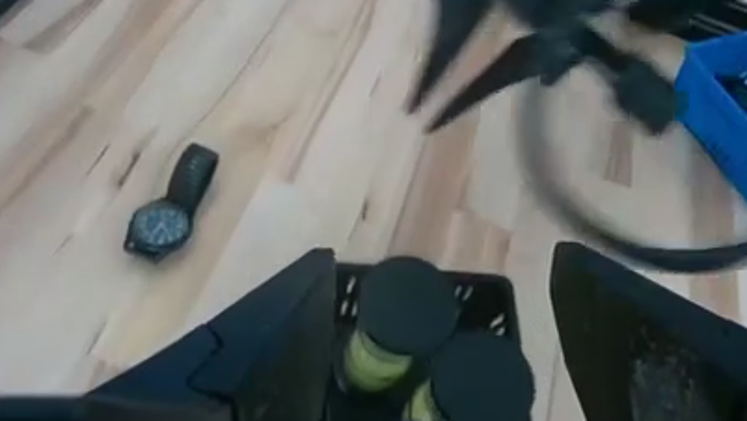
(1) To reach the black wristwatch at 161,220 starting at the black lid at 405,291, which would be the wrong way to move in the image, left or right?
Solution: right
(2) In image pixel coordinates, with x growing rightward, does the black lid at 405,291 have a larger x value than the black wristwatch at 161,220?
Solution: yes
